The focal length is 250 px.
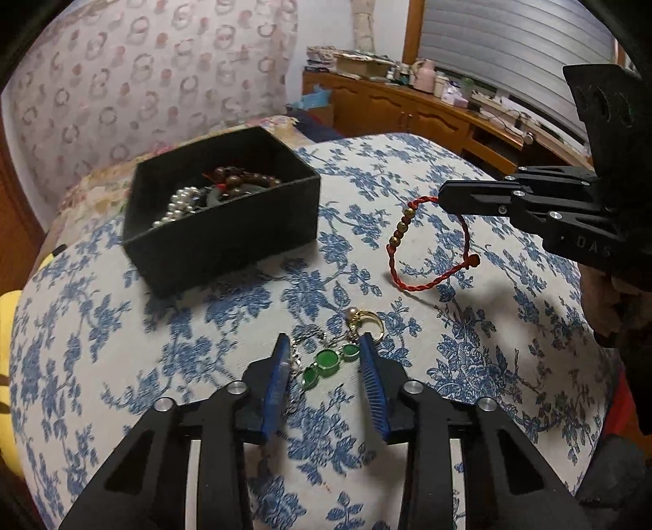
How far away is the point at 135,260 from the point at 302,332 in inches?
4.30

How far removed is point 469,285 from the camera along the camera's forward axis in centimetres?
17.5

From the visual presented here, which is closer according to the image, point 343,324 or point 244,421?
point 244,421

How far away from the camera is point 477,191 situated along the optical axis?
0.386 ft

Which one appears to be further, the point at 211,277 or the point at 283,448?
the point at 211,277

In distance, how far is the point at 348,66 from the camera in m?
1.29

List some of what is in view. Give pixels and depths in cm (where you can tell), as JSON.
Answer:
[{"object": "pearl strand", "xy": [179, 206]}, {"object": "floral cloth", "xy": [469, 326], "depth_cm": 15.2}, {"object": "red cord bracelet", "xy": [424, 249]}]

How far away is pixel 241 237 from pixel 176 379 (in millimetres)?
96

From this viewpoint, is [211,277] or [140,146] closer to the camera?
[211,277]

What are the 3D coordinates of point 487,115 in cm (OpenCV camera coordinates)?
(98.5, -98.8, 104.7)

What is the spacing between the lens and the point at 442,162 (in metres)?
0.32

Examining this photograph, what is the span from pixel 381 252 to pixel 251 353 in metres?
0.12

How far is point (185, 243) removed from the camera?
0.13m

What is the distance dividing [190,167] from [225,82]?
1891 millimetres

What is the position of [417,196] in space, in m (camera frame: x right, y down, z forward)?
(0.098, -0.087, 0.246)

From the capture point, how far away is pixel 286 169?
7.37 inches

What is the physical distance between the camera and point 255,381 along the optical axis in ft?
0.27

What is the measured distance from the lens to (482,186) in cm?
11.5
